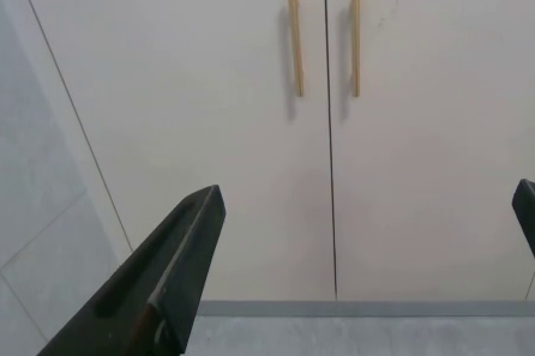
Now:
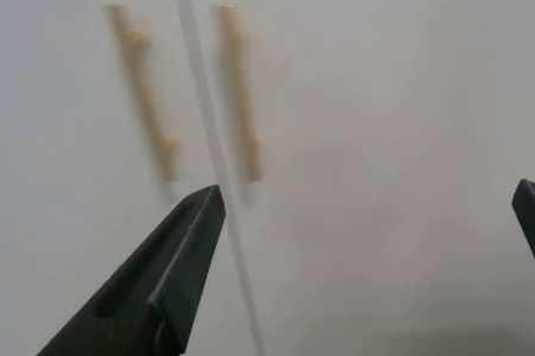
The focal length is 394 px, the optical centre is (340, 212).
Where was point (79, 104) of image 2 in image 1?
[253, 44]
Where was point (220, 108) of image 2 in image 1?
[338, 48]
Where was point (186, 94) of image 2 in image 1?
[320, 38]
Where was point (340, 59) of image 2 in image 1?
[414, 18]
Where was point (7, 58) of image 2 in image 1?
[219, 14]
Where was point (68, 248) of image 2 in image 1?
[219, 147]
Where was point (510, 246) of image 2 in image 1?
[511, 149]
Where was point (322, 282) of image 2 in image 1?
[384, 176]
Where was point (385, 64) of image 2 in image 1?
[440, 21]
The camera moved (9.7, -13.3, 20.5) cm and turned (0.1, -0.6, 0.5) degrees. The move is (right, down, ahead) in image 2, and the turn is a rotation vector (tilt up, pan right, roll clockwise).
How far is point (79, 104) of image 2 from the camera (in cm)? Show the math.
Same point in image 1: (253, 44)
Lens distortion: small
With the camera's turn undone = (253, 44) rotated by (-0.1, 0.6, -0.5) degrees = (256, 46)
Parallax in x = 256 - 79 = 177 px
Pixels from centre = 256 - 340 = -84 px
Depth = (focal length * move right - pixels from centre * move ahead) / parallax = (394 * 9.7 - (-84) * 20.5) / 177 = (3821.8 - (-1722)) / 177 = 5543.8 / 177 = 31.3 cm
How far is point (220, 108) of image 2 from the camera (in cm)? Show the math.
Same point in image 1: (338, 48)
Lens distortion: small
With the camera's turn undone = (338, 48) rotated by (-0.1, 0.6, -0.5) degrees = (341, 49)
Parallax in x = 341 - 220 = 121 px
Pixels from centre = 341 - 340 = 1 px
Depth = (focal length * move right - pixels from centre * move ahead) / parallax = (394 * 9.7 - 1 * 20.5) / 121 = (3821.8 - 20.5) / 121 = 3801.3 / 121 = 31.4 cm
